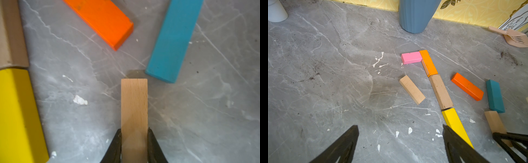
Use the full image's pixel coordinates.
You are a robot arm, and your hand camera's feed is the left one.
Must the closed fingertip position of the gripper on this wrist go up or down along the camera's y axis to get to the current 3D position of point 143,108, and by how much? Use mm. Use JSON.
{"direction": "up", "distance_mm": 29}

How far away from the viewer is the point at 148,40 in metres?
0.10

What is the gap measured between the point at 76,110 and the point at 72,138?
0.03 meters

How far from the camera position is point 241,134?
103mm

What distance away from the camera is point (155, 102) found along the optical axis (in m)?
0.10

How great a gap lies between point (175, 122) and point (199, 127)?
28 mm

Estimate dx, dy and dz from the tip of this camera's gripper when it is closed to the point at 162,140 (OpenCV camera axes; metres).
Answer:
(0.031, 0.009, 0.006)

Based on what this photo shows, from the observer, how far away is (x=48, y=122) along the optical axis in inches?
3.80

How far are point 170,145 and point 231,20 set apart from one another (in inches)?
5.91

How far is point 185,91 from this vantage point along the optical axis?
0.335 ft

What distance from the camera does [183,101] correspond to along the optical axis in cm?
10.2

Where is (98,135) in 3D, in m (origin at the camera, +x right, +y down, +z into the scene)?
(-0.037, 0.053, 0.098)

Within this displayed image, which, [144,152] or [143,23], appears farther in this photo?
[143,23]

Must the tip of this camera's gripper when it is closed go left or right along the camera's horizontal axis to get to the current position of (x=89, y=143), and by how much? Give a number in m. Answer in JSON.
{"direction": "left", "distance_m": 0.047}

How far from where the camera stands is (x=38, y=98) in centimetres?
9.7

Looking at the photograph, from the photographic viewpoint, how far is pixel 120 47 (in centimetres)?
10.1

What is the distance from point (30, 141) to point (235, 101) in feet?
0.69

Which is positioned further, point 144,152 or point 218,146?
point 218,146

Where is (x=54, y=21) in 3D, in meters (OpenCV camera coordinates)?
(-0.085, -0.061, 0.098)

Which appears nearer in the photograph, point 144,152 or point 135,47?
point 144,152

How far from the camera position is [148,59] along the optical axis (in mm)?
102

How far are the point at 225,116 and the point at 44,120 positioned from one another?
199mm

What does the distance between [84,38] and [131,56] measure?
0.05m

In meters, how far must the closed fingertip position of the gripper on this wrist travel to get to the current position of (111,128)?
0.02

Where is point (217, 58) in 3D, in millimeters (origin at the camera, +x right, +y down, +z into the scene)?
(95, -25, 103)
